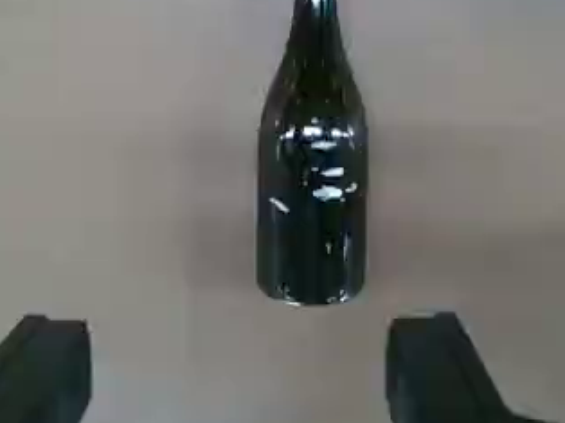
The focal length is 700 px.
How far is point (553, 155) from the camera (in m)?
0.580
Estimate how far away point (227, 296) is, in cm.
60.3
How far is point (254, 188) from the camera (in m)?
0.589
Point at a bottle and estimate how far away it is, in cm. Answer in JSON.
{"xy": [312, 130], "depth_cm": 51.4}
